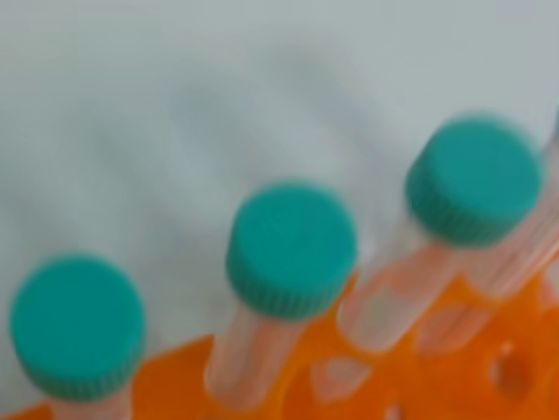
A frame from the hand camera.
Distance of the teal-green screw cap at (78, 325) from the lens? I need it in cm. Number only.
13.9
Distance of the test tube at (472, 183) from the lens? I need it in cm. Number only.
15.1
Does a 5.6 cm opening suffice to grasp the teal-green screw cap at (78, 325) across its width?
yes
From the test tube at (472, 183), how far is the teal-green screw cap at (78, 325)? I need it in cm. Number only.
7.9
